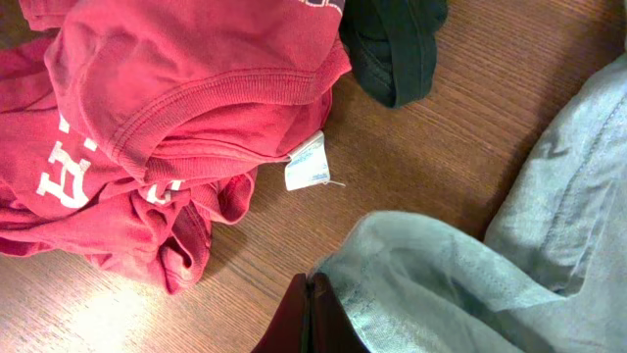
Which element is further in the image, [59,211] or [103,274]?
[103,274]

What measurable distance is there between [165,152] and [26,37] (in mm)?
227

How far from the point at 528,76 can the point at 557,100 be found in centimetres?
2.3

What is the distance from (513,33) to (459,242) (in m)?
0.143

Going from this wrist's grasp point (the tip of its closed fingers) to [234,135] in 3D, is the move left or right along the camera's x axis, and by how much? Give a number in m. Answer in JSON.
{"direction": "left", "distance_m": 0.047}

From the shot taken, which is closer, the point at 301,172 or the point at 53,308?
the point at 301,172

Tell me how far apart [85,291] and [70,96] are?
0.177m

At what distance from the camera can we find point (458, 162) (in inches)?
8.35

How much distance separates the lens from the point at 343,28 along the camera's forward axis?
0.209 meters

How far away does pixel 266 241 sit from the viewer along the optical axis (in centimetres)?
23.3

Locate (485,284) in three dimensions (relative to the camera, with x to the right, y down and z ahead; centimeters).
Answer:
(10.7, 6.7, 19.7)

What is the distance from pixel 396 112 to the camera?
0.724 feet

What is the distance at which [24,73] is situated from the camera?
0.233 meters

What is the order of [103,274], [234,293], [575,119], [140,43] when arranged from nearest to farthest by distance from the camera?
[140,43]
[575,119]
[234,293]
[103,274]

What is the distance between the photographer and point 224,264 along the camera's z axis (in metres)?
0.239

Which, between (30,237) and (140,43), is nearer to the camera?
(140,43)

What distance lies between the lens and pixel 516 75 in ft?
0.681

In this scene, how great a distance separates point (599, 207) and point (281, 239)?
20.4 centimetres

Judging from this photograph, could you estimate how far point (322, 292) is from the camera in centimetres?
7.8

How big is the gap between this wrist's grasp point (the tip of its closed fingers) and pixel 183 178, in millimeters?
124

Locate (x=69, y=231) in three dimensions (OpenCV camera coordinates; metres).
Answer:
(-0.153, 0.034, 0.196)

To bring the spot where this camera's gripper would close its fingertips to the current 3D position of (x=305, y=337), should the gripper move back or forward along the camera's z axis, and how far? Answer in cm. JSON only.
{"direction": "back", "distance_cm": 3.2}

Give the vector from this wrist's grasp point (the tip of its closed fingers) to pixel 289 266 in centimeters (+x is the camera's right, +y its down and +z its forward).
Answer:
(-1.7, 3.0, 13.4)

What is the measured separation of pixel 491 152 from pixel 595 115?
0.061 m

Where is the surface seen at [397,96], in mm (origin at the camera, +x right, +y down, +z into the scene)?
(54, -52, 206)

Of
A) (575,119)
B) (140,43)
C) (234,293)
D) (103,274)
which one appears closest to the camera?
(140,43)

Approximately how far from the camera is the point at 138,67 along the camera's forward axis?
168mm
